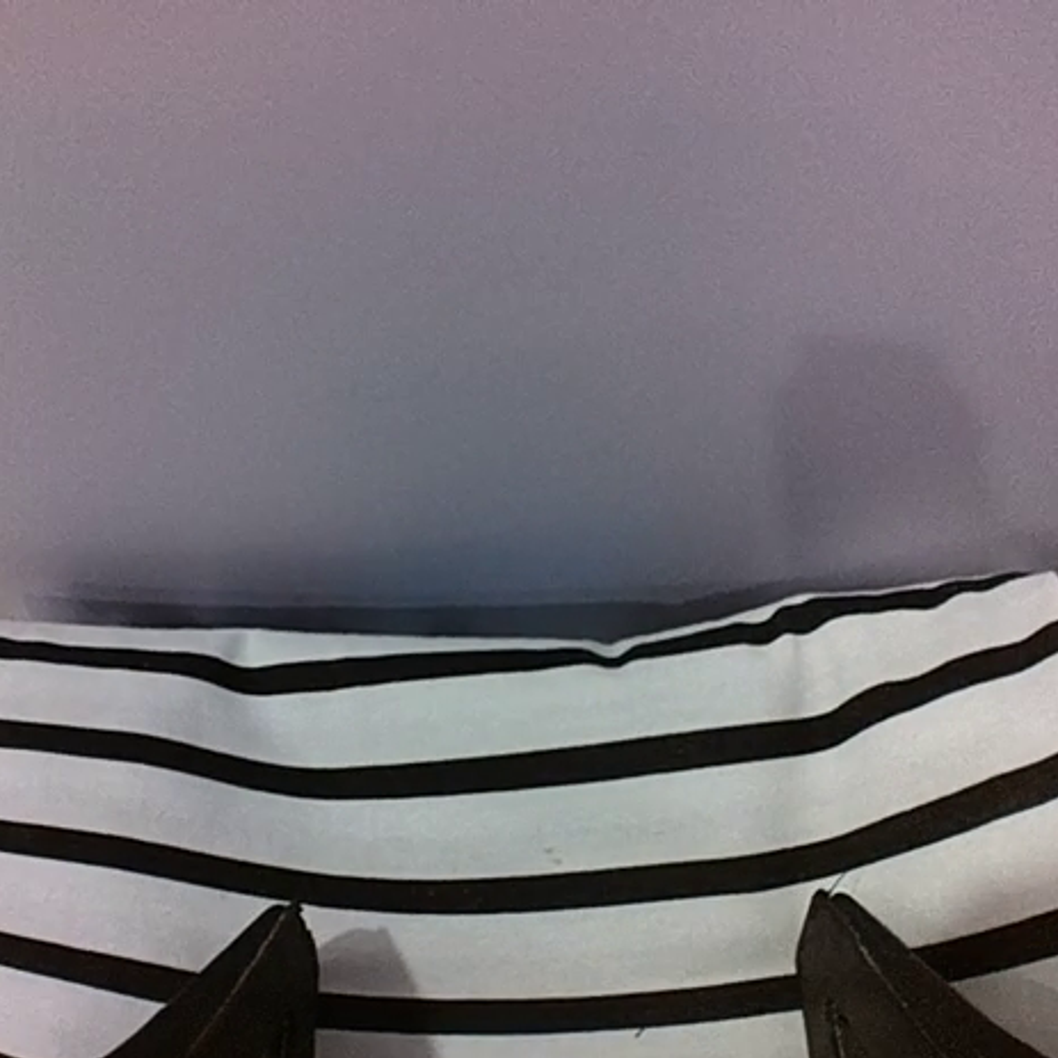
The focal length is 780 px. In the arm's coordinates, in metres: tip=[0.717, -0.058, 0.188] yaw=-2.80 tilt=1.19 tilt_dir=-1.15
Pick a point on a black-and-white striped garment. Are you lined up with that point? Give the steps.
Black-and-white striped garment: at (554, 851)
Going straight down, the gripper lands at: (567, 955)
Error right in the picture ≈ -0.002 m
Error up in the picture ≈ 0.016 m
Picture right, in the arm's axes = (cos(yaw), sin(yaw)) = (cos(-2.80), sin(-2.80)) = (-0.942, -0.335)
Picture up, in the arm's axes = (-sin(yaw), cos(yaw)) = (0.335, -0.942)
Move = error right * picture right + error up * picture up = -0.002 * (-0.942, -0.335) + 0.016 * (0.335, -0.942) = (0.007, -0.014) m
Goal = tip + move = (0.717, -0.058) + (0.007, -0.014) = (0.724, -0.072) m
Distance to move = sqrt(0.007^2 + (-0.014)^2) = 0.016 m
Lined up (within 0.02 m)? 0.016 < 0.02, so yes
